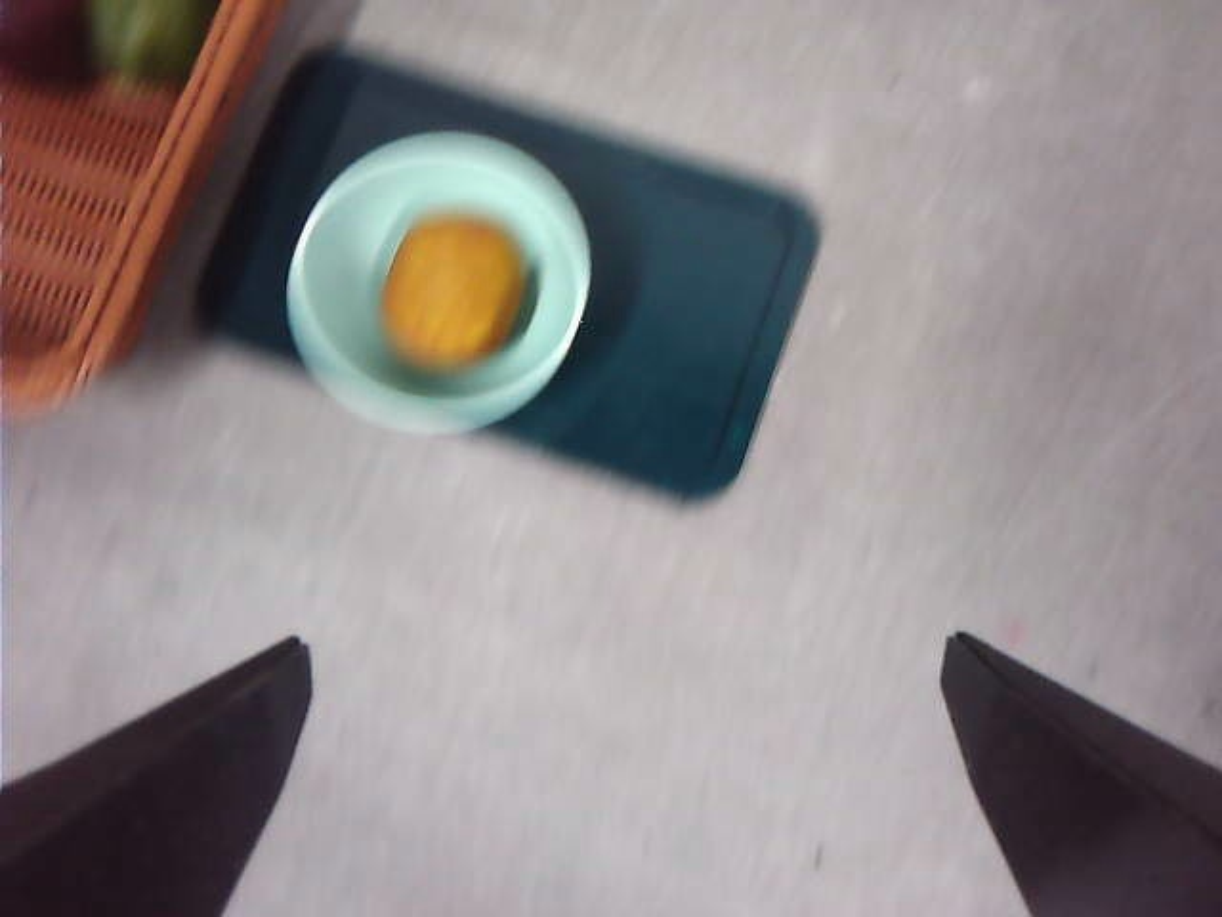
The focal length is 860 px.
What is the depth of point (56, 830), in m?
0.076
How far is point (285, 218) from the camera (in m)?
0.418
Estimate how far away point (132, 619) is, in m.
0.390
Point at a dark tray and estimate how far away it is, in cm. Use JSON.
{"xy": [655, 396], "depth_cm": 40.4}
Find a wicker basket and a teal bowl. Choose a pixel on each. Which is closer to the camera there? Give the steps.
Wicker basket: pixel (104, 167), depth ~ 41.4 cm
Teal bowl: pixel (417, 176), depth ~ 37.0 cm
Depths: 37.0 < 41.4
Closer: teal bowl
